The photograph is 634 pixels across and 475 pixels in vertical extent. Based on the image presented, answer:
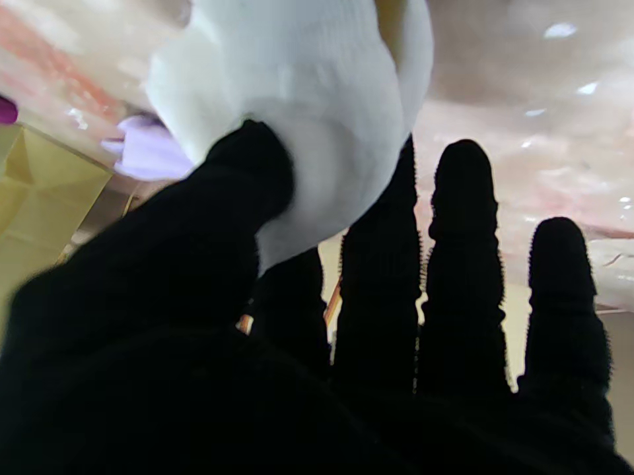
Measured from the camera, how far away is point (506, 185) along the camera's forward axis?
0.177m

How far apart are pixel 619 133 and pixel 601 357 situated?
78mm

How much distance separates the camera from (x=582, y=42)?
0.289 ft

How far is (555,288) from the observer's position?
0.361ft

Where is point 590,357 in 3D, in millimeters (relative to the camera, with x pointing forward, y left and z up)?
(99, -82, -36)

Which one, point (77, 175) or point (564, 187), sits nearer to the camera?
point (564, 187)

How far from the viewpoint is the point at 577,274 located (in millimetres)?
108

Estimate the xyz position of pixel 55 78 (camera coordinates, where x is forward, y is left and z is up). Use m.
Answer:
(0.250, 0.166, 0.102)

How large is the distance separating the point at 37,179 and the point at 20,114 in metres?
0.083

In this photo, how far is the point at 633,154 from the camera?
0.395ft

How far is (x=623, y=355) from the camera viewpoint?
0.321 m

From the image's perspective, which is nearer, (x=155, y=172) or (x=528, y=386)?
(x=528, y=386)

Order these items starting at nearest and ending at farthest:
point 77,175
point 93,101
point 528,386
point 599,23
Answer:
point 599,23
point 528,386
point 93,101
point 77,175

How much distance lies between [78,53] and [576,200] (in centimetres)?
26.8

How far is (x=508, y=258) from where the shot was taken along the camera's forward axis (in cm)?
28.7

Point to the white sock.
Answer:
[306, 111]

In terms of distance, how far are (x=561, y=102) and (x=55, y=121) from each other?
40.3 centimetres

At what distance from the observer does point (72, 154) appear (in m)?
0.455
